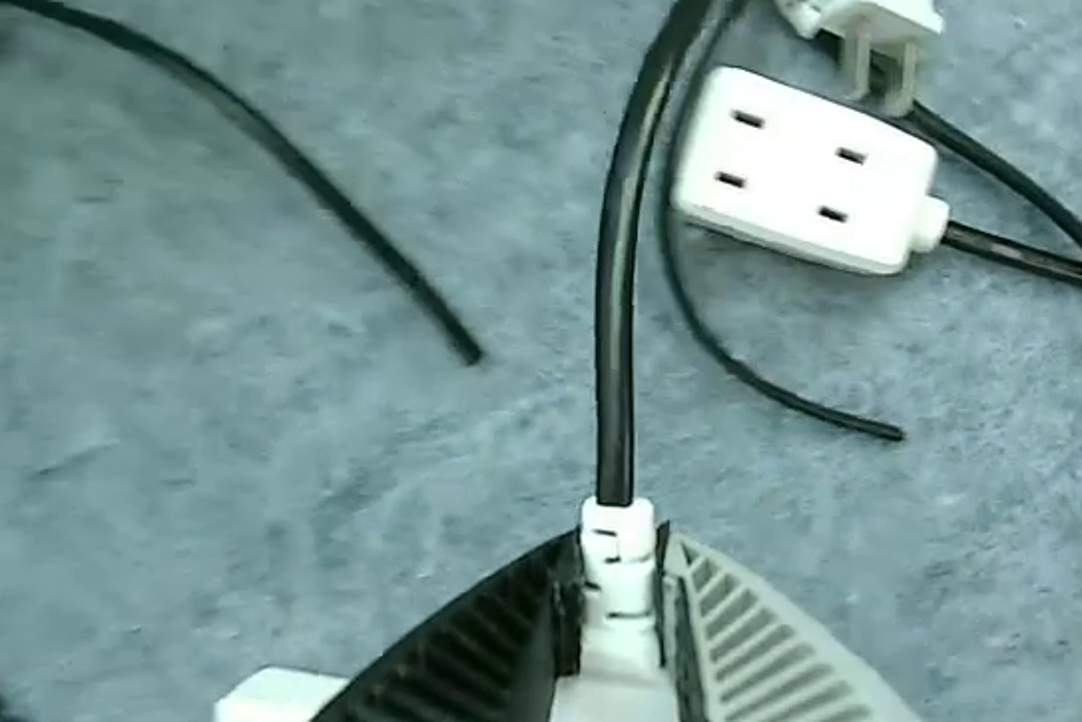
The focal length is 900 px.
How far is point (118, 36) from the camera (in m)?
0.19
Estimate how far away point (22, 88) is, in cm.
19.4
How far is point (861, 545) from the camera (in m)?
0.22
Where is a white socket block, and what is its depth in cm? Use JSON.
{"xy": [808, 170], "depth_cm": 18.2}
